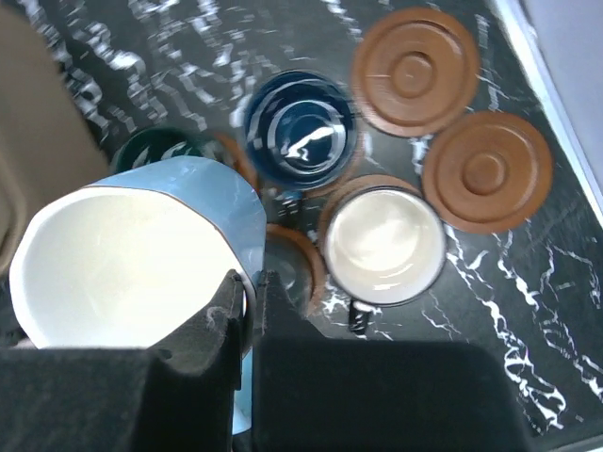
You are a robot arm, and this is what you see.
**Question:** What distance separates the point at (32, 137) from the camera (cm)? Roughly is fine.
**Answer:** about 29 centimeters

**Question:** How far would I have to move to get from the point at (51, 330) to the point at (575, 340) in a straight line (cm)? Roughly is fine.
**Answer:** about 44 centimeters

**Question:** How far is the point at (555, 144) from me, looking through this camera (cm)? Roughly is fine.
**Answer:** about 38 centimeters

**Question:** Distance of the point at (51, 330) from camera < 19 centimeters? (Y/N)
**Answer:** Y

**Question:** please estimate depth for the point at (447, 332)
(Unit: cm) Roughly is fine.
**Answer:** about 41 centimeters

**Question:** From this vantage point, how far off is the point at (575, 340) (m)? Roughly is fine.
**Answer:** about 0.40 meters

